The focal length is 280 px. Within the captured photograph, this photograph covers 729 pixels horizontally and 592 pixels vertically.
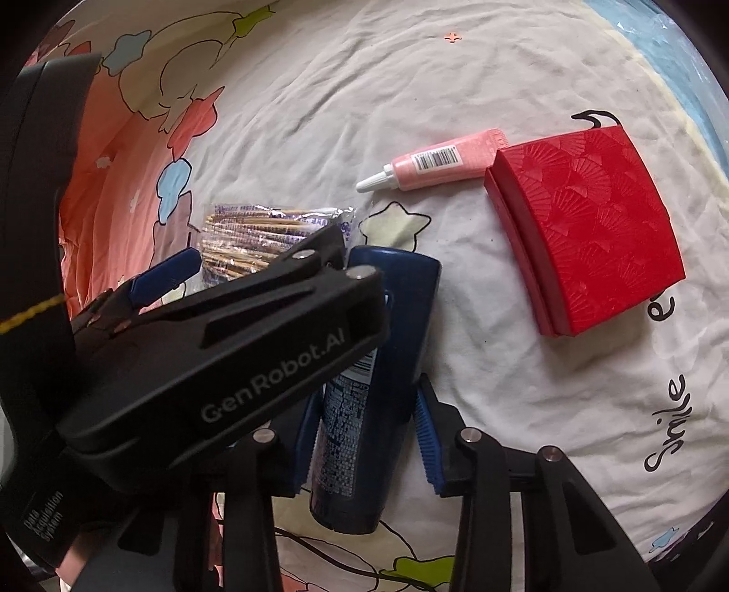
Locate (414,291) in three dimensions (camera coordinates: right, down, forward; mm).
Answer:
(17, -7, 97)

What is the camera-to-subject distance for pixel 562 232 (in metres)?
0.071

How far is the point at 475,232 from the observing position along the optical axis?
0.112 m

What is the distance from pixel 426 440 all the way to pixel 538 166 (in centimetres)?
10.1

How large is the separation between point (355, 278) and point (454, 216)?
0.075 m

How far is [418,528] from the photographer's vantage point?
126mm

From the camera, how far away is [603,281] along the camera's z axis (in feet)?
0.218

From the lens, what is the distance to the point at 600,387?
3.61 inches

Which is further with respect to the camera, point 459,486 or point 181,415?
point 459,486

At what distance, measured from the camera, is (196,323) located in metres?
0.057

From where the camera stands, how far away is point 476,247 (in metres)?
0.112

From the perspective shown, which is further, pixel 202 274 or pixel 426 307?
pixel 202 274

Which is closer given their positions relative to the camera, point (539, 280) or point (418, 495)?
point (539, 280)

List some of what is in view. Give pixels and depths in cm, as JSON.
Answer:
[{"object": "dark blue bottle", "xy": [378, 387], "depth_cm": 9.8}, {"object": "red box", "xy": [588, 222], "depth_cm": 6.7}, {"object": "white nozzle", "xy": [377, 181], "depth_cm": 11.7}]

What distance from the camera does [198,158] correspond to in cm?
17.5

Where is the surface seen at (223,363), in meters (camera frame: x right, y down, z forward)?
(-0.024, 0.009, 0.043)

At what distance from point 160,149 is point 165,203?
90 millimetres

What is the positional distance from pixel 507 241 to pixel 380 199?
0.061 m
